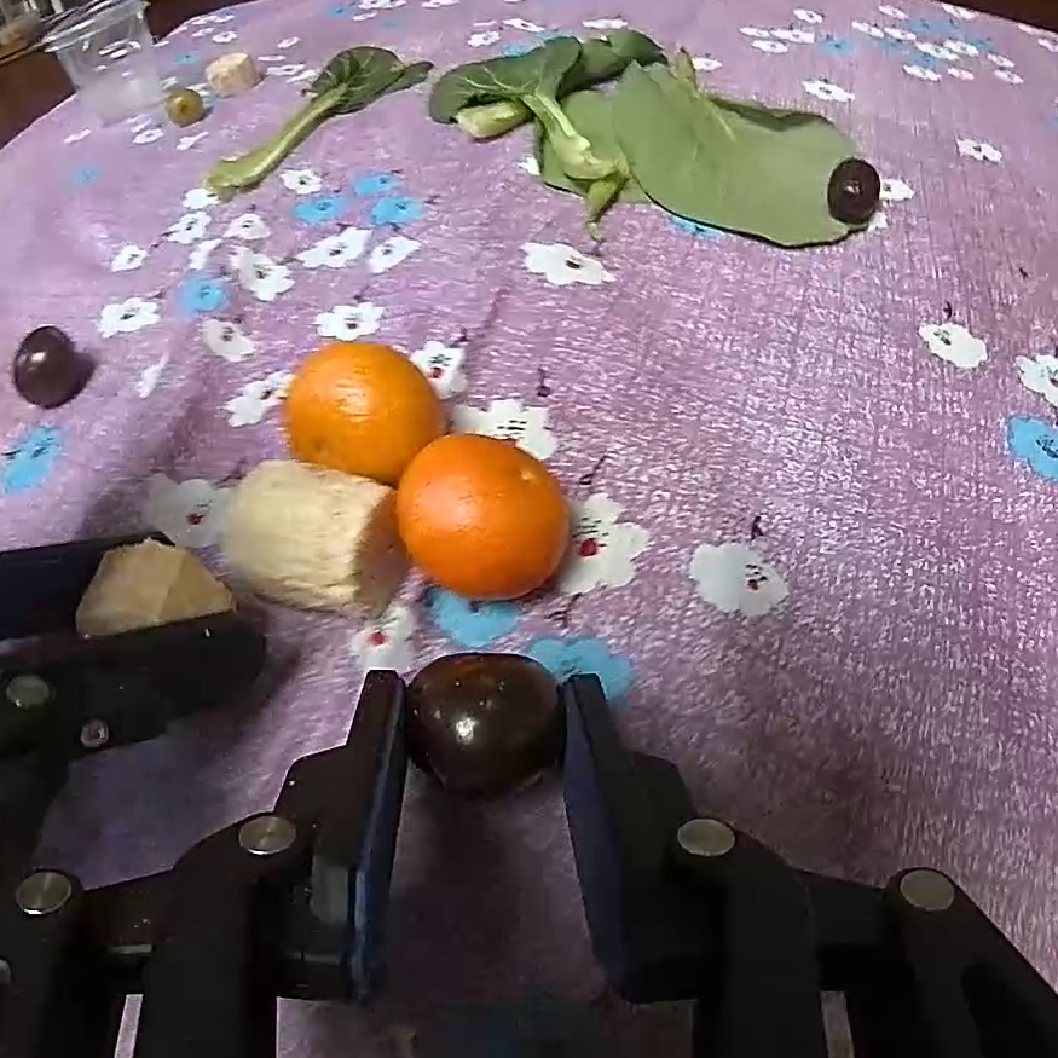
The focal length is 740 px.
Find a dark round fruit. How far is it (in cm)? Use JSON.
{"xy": [486, 732], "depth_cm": 10.7}
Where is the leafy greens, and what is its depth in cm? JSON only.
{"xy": [704, 151], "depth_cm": 24.7}
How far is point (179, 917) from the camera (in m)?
0.064
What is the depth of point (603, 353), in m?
0.187
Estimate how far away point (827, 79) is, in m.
0.303
